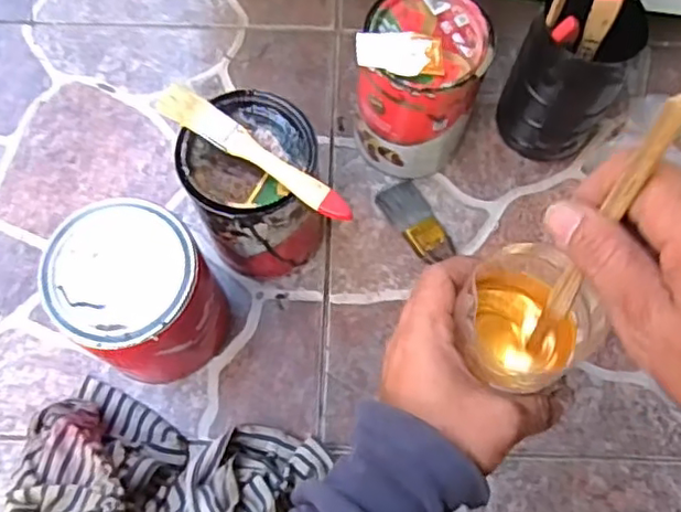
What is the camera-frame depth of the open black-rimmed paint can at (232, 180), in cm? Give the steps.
Edges: (252, 89), (252, 277)
Actual span across the view ≈ 14.8 cm
Span in pixels = 277 - 89 = 188 px
Focal length ≈ 680 px
Distance from the camera = focal length × actual span / span in pixels = 680 × 14.8 / 188 = 53.5 cm
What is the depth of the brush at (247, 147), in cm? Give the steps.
Edges: (161, 93), (351, 211)
Actual span across the view ≈ 15.3 cm
Span in pixels = √((351 - 161)² + (211 - 93)²) = 224 px
Distance from the camera = focal length × actual span / span in pixels = 680 × 15.3 / 224 = 46.4 cm
